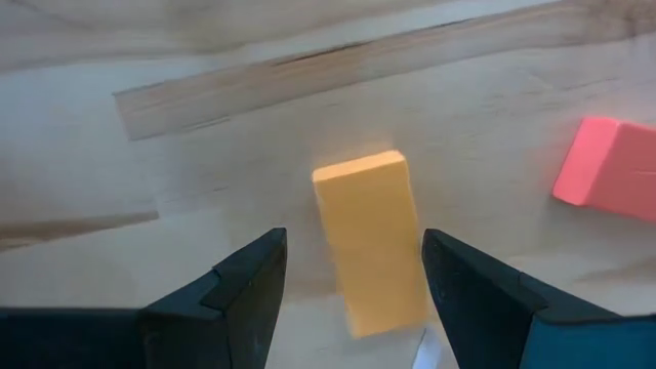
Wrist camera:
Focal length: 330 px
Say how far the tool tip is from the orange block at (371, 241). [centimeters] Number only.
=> 0.5
